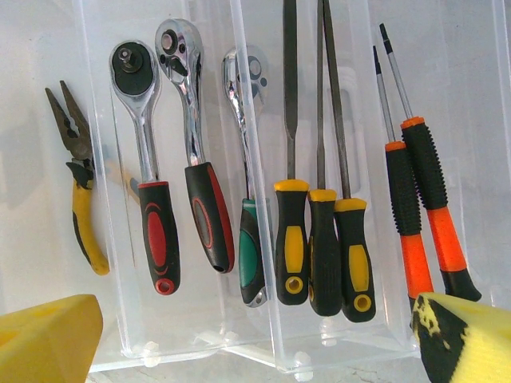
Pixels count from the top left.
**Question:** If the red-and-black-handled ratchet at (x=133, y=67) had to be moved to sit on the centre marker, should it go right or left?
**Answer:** Right

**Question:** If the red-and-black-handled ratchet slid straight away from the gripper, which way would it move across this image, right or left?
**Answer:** Left

